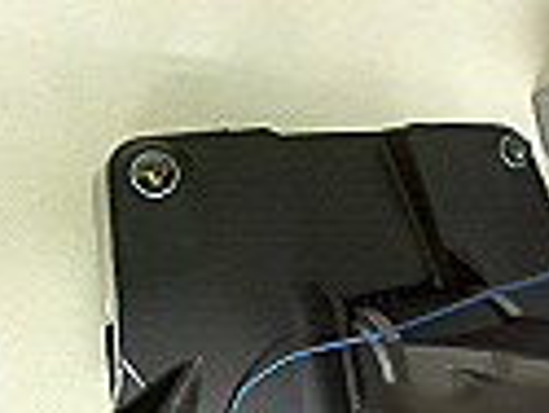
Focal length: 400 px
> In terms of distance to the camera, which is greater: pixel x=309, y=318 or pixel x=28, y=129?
Pixel x=28, y=129
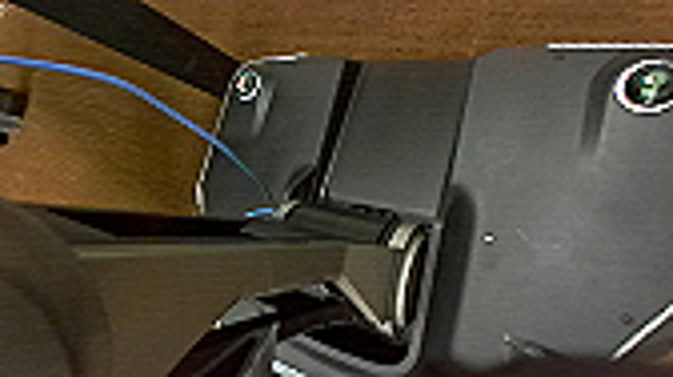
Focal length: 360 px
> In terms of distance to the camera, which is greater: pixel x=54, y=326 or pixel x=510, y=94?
Pixel x=510, y=94
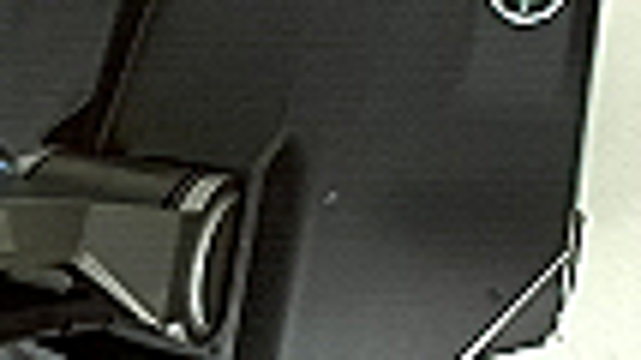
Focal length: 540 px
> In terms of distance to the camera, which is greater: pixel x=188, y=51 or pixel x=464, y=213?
Pixel x=188, y=51
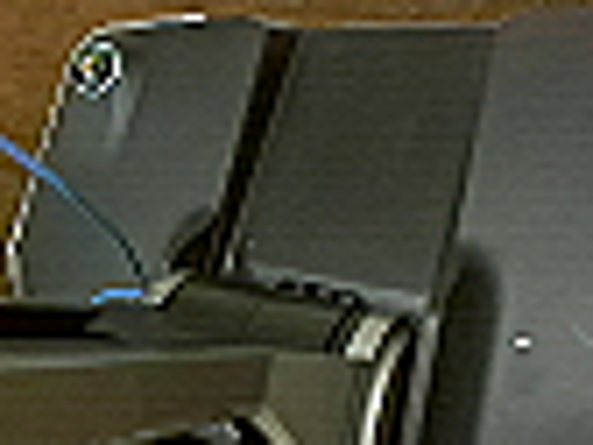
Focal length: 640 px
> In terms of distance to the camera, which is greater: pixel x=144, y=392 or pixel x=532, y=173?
Pixel x=532, y=173
